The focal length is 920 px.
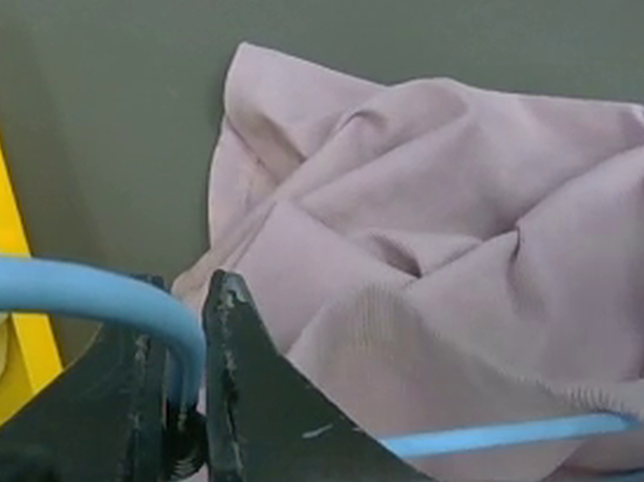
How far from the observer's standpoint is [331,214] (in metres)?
0.360

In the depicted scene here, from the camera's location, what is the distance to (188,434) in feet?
0.352

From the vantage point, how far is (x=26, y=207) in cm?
39.4

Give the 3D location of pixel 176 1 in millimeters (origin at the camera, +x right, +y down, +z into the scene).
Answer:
(-73, -120, 448)

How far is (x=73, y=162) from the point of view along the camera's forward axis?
40.6cm

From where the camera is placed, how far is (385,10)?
0.459m

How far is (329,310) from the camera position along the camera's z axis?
32.8 centimetres

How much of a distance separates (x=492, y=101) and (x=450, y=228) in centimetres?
7.2

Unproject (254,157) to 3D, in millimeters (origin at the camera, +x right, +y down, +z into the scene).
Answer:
(-31, -37, 407)

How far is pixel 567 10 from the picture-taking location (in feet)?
1.545

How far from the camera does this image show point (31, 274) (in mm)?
79

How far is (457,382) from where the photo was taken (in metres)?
0.331

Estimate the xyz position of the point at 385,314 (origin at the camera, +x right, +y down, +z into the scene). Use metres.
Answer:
(0.021, 0.025, 0.326)

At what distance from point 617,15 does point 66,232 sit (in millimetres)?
291

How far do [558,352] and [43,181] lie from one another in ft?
0.742

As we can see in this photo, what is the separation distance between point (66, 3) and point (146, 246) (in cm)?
14.0

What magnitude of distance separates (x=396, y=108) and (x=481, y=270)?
7.9cm
